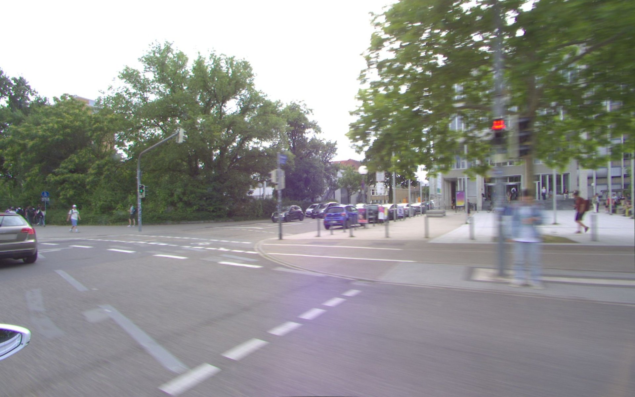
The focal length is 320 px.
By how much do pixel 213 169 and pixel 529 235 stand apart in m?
28.9

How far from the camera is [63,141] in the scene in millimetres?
33612

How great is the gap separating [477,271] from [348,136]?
8306mm

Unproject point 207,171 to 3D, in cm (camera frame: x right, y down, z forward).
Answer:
(-1074, -307, 3148)

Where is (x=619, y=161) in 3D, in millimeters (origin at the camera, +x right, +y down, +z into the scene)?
(11107, -1505, 11951)

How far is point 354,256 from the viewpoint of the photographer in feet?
32.9

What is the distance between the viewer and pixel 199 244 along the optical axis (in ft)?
44.9

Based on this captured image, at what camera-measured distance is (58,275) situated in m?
7.49

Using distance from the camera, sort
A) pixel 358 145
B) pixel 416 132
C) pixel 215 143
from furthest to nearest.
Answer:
pixel 215 143 → pixel 358 145 → pixel 416 132

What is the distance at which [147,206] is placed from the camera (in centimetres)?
2781

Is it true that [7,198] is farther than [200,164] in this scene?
Yes

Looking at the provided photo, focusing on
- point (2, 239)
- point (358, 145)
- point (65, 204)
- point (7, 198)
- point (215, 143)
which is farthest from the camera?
point (7, 198)

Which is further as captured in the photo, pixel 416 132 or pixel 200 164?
pixel 200 164

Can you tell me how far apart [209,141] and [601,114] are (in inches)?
1026

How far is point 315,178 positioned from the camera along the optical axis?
51.3m

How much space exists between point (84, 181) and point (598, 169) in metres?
36.7

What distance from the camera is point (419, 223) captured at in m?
25.9

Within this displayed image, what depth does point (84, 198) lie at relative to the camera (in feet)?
98.4

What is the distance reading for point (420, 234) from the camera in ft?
53.0

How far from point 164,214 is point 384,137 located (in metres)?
22.8

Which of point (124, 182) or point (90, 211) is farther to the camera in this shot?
point (124, 182)

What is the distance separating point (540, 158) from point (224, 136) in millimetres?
26205

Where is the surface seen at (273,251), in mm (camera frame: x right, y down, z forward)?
(-1623, 1625, 11732)
